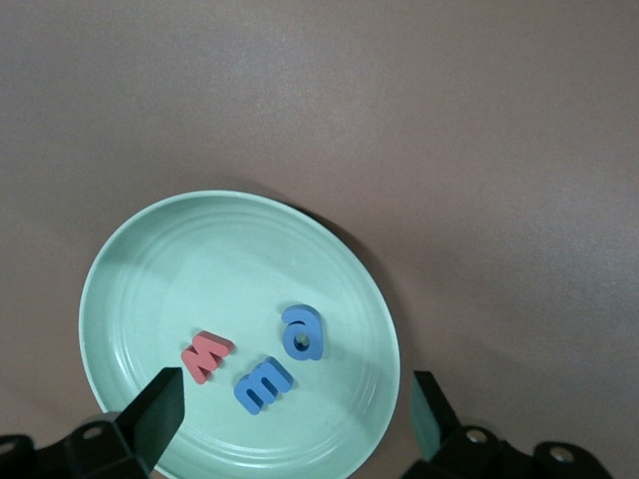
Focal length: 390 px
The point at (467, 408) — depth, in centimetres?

23.8 cm

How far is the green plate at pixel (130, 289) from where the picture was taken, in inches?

10.0 in

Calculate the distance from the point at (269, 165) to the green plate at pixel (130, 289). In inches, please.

4.9 in

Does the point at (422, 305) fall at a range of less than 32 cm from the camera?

Yes

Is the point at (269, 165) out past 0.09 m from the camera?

Yes

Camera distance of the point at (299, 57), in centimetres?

21.6 cm

